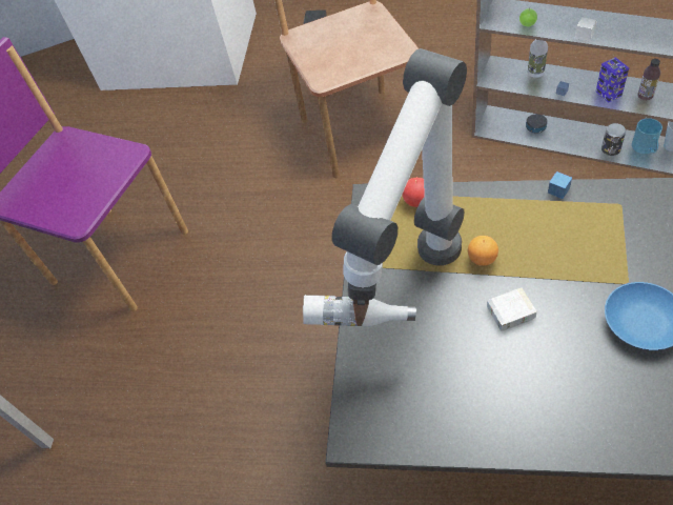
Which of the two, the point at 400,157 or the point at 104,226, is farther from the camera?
the point at 104,226

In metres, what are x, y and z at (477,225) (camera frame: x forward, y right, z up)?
(1.740, 0.361, 0.068)

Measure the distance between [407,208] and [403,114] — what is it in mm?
577

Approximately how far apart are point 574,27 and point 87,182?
1.762 m

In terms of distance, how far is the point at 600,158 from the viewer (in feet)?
8.835

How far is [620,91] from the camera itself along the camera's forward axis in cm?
248.6

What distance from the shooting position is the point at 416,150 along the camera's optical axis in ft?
4.063

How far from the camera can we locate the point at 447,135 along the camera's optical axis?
136.3 centimetres

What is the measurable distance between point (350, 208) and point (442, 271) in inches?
20.35

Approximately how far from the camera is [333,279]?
2.529m

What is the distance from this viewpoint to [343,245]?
122.7cm

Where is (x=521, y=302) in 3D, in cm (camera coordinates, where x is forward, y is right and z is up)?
(156.1, 42.3, -11.4)

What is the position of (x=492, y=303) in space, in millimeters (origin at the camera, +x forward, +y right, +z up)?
(1569, 359, -117)

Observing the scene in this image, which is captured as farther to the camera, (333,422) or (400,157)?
(333,422)

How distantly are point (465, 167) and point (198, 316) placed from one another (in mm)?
1209

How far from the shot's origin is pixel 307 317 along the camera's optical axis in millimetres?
1400

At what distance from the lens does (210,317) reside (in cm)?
249.9

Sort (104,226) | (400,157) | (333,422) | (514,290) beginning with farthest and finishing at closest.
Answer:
(104,226) > (514,290) > (333,422) > (400,157)

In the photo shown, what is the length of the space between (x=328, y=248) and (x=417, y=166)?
53.4 centimetres

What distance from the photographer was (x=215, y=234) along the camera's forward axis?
2.735 m

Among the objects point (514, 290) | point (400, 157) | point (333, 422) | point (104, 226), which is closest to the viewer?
point (400, 157)

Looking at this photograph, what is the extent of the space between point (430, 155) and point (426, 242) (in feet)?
1.092
